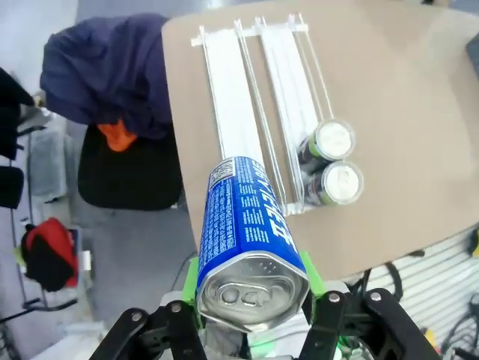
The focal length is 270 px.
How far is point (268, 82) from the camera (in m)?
0.496
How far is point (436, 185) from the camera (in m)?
0.474
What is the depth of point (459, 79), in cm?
49.5
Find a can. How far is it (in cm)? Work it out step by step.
Position in the image: (337, 185)
Opposite edges: (332, 163), (335, 204)
Size in the image = sqrt((335 - 332)**2 + (204 - 163)**2) = 41 px
Actual size ~ 5.2 cm
Depth = focal length * actual size / size in the image = 270 * 5.2 / 41 = 34.2 cm
